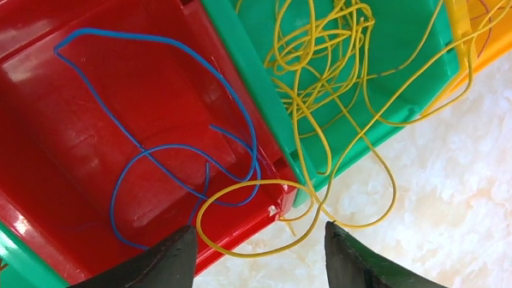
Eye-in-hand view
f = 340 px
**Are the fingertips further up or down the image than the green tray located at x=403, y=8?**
In the image, the fingertips appear further down.

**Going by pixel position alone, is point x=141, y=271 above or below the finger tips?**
In the picture, point x=141, y=271 is below the finger tips.

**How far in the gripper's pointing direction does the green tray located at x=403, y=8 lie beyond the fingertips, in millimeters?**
Close to 124 mm.

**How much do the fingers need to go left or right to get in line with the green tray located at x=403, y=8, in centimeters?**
Best guess: 8.3 cm right.

